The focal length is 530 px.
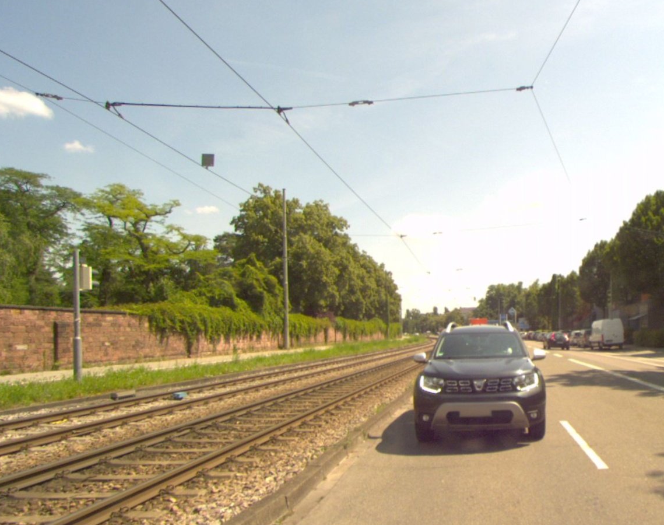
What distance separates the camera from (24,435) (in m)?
10.4

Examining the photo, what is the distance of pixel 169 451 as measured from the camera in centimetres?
833

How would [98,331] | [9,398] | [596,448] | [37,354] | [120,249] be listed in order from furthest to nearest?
[120,249] → [98,331] → [37,354] → [9,398] → [596,448]

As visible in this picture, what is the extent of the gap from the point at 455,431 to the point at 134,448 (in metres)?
4.98

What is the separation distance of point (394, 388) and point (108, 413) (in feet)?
22.6

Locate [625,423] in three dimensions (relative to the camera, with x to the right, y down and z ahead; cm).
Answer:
(479, 261, 761)

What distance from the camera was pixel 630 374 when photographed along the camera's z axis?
1585 centimetres

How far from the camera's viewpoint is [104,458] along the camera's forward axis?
8.09m

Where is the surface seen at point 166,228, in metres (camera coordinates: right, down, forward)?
(-12.08, -2.37, 49.31)

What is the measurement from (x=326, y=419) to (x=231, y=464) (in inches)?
138

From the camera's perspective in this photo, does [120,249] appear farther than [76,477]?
Yes

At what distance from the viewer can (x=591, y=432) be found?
723 cm

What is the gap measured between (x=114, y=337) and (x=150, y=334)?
2.20 metres

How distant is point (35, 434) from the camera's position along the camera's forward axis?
10.5 metres

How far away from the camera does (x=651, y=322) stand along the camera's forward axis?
1727 inches

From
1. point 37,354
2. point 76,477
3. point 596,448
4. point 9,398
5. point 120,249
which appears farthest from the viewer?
point 120,249

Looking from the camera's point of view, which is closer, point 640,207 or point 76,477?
point 76,477

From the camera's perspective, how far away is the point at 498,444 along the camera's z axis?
23.0 ft

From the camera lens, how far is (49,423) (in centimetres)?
1094

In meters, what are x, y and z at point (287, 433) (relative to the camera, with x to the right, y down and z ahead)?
(-0.61, 2.69, 8.64)

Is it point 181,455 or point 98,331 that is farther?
point 98,331

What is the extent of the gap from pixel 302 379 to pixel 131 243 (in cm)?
3699

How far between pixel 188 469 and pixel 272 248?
2043 inches
